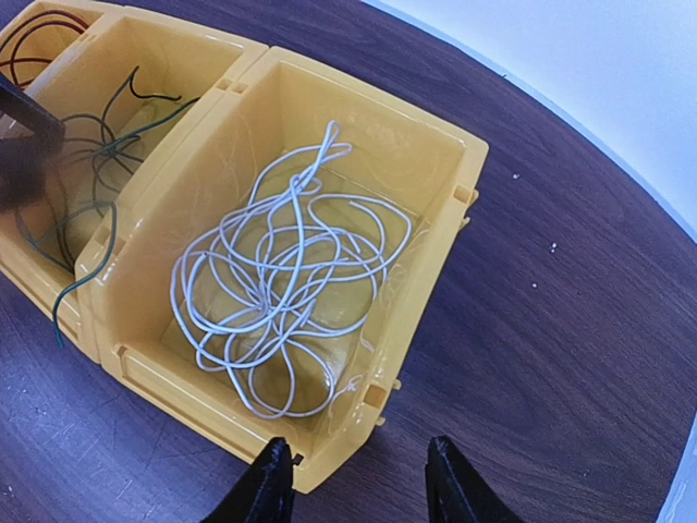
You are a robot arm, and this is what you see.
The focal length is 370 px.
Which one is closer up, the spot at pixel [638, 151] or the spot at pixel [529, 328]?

the spot at pixel [529, 328]

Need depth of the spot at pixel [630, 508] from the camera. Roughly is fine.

18 centimetres

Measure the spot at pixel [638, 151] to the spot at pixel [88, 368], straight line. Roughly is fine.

48 centimetres

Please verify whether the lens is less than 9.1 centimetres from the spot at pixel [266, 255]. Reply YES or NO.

NO

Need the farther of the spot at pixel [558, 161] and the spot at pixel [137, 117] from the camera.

the spot at pixel [558, 161]

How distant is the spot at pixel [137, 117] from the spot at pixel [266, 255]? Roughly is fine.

15 centimetres

